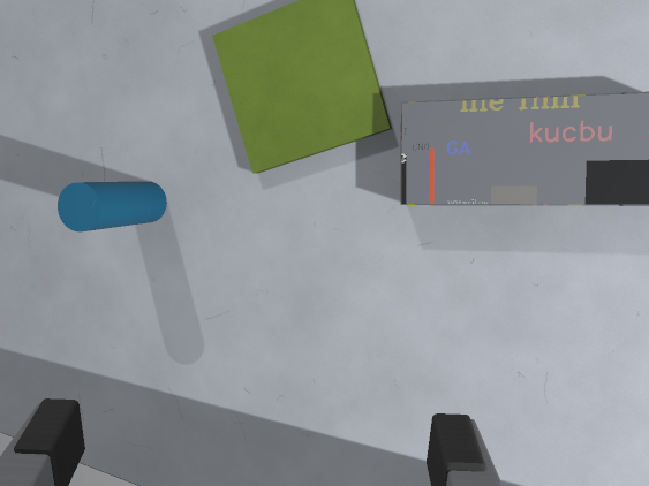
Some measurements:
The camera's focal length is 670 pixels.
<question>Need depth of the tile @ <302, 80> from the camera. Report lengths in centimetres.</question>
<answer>Approximately 40.1 cm.</answer>
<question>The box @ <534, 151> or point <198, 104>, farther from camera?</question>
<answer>Point <198, 104> is the farther one.</answer>
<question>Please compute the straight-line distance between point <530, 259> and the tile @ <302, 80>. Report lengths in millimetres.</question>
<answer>Estimated: 170 mm.</answer>
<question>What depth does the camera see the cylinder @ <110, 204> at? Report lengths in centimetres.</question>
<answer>Depth: 37.6 cm.</answer>
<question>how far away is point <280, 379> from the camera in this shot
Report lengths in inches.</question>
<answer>It's about 17.1 in away.</answer>
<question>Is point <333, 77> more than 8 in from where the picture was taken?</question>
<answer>Yes</answer>
